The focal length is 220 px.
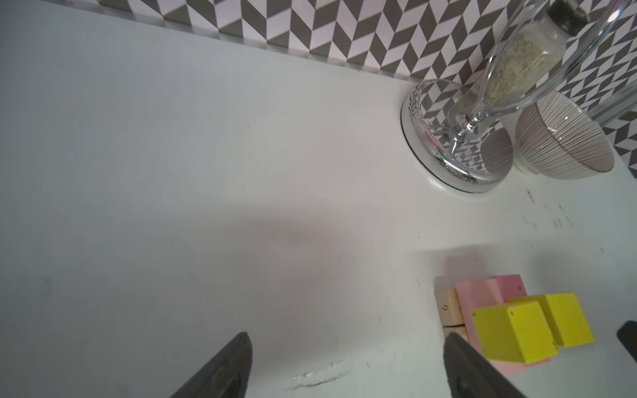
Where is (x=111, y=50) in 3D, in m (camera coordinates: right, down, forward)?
(-0.198, -0.134, 0.191)

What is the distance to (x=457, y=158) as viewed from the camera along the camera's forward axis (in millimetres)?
245

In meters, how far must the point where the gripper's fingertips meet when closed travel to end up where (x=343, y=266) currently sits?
0.083

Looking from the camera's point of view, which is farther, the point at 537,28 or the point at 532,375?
the point at 537,28

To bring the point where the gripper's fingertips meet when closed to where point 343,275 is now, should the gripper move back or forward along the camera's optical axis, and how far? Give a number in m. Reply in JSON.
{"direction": "forward", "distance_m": 0.080}

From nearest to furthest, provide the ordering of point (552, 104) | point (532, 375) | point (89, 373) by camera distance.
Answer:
1. point (89, 373)
2. point (532, 375)
3. point (552, 104)

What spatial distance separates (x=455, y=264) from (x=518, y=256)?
3.43 inches

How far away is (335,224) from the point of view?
189 mm

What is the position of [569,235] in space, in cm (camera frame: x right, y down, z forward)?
(28.6, 1.9, 28.1)

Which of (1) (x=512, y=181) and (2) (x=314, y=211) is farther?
(1) (x=512, y=181)

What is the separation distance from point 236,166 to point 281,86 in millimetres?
108

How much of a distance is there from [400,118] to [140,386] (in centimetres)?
30.5

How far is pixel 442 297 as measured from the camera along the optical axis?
18.3 centimetres

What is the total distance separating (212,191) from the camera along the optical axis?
0.551 ft

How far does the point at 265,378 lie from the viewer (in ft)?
0.438

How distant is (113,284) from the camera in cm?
13.0

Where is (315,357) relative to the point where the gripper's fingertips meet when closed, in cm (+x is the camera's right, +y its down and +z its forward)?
(-1.8, 3.5, 5.2)

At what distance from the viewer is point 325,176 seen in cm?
20.6

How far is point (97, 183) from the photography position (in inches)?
5.79

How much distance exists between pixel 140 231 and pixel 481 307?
242mm

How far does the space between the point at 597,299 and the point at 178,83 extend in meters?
0.481

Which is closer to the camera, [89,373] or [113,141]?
[89,373]

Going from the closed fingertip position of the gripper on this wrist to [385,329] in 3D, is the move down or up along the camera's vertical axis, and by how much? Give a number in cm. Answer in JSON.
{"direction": "down", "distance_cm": 2.7}

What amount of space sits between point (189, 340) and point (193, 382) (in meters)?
0.081

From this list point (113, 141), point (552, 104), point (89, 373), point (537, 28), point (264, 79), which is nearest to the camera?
point (89, 373)

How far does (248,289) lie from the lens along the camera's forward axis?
0.150 meters

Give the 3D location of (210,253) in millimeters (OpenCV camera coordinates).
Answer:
(-91, 23, 151)
